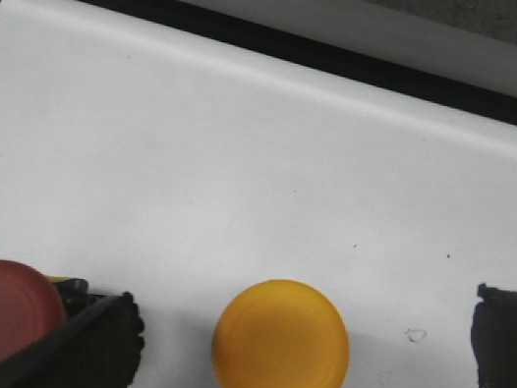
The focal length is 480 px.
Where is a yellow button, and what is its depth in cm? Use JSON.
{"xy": [280, 349], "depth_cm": 13.3}
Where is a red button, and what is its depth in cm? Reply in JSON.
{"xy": [27, 306], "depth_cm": 12.8}
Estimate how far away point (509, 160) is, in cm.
24.5
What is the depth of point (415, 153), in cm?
24.0
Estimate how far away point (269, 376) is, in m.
0.130
